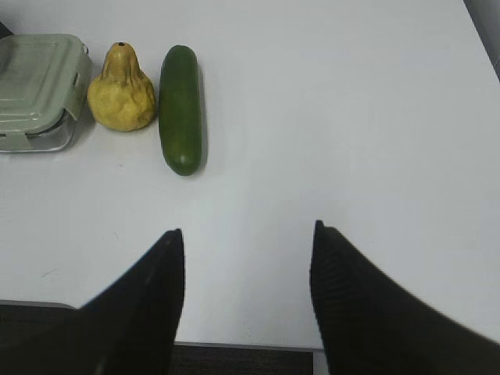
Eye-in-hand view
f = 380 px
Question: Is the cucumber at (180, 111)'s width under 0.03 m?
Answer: No

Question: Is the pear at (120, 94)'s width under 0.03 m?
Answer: No

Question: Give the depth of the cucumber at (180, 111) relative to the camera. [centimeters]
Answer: The cucumber at (180, 111) sits about 39.0 cm away.

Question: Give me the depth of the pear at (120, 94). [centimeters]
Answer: 38.1 cm, roughly.

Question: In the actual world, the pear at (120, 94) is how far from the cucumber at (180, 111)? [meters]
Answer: Around 0.059 m.

